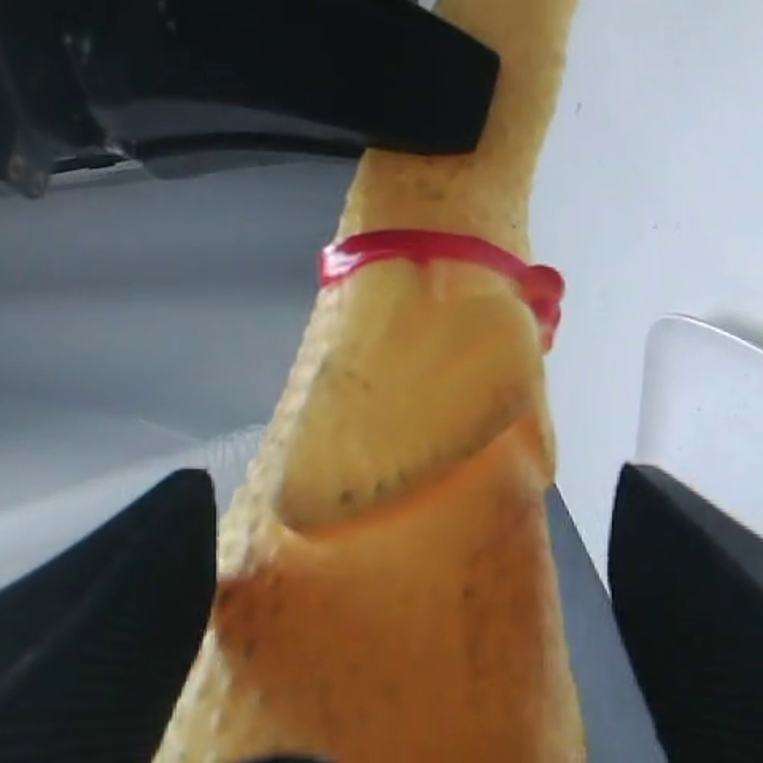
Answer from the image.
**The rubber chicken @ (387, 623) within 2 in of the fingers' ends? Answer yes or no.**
Yes.

